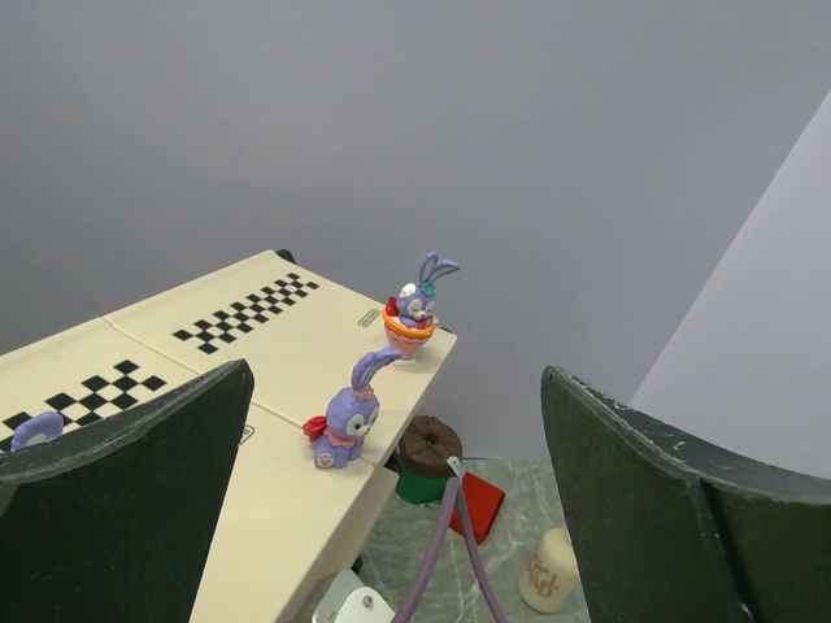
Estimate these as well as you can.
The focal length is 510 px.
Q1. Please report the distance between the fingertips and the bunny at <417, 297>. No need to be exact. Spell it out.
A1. two hundred eighty-six millimetres

